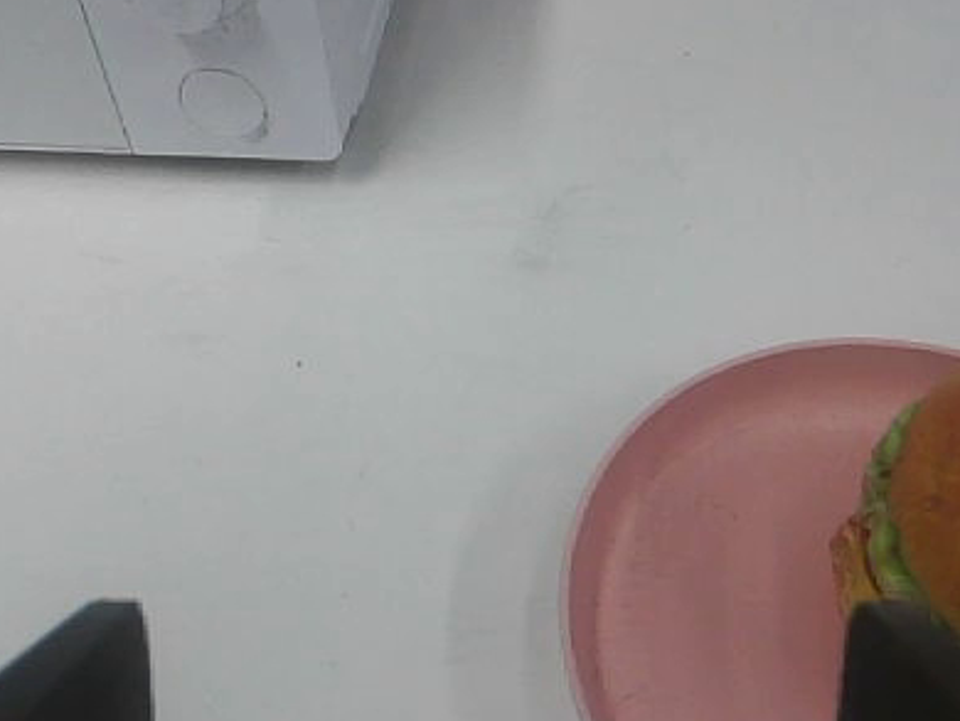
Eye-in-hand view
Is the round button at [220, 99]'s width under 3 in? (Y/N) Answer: Y.
